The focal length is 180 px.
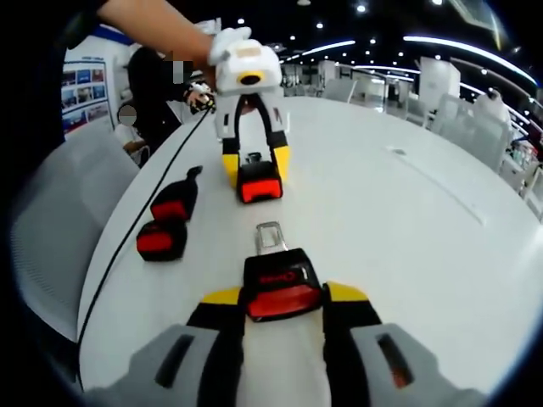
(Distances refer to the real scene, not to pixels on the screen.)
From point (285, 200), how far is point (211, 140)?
1.142 ft

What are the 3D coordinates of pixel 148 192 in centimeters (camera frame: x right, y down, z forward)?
(-22.5, -2.6, 25.4)

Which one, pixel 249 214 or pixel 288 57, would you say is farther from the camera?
pixel 288 57

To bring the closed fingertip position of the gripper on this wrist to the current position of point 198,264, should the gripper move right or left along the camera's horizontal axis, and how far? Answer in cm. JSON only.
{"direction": "left", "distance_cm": 7.7}

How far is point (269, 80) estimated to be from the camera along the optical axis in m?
0.157

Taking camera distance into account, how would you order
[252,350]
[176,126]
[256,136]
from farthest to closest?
[176,126], [256,136], [252,350]

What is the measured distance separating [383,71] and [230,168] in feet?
20.867

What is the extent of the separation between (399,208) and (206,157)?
0.355 meters

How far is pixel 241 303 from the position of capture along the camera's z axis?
3.43 inches

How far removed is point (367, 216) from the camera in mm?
182

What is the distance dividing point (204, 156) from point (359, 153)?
0.321 metres

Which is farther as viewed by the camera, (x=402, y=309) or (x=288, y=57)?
(x=288, y=57)

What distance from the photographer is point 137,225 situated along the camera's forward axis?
0.191 meters

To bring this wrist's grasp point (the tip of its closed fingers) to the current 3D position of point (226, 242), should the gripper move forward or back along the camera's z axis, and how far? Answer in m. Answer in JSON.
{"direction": "forward", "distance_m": 0.041}

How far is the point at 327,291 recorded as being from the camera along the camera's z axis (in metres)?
0.095

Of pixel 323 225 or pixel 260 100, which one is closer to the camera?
pixel 323 225

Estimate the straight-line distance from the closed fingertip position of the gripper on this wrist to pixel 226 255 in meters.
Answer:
0.060

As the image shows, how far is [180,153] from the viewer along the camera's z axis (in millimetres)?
390

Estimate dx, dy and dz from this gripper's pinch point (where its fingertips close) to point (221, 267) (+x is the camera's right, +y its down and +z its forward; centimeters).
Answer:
(-5.3, -1.0, 1.8)

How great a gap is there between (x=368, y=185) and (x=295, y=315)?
202mm

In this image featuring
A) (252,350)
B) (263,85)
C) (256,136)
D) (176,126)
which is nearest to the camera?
(252,350)

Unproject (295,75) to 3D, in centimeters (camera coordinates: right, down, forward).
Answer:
(59.5, -445.5, 480.7)

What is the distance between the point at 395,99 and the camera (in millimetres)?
3804

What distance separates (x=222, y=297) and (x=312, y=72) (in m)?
6.522

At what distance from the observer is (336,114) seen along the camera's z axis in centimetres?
66.1

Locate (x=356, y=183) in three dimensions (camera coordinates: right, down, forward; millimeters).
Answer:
(111, -34, 235)

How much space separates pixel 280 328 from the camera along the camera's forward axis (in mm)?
102
